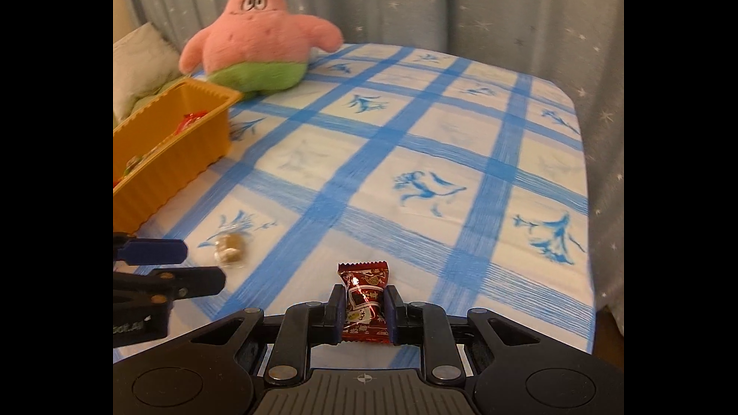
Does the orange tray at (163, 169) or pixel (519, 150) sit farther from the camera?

Pixel (519, 150)

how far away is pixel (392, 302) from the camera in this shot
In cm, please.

~10.8 centimeters

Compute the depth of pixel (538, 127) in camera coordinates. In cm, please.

~28.8 centimeters

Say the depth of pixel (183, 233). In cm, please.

~21.9 centimeters

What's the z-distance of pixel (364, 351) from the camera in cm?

~14.8 centimeters

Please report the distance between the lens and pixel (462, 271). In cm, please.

~17.6 centimeters

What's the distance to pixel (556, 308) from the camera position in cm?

~14.8 centimeters

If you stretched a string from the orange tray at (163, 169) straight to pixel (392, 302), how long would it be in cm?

~25.0 centimeters

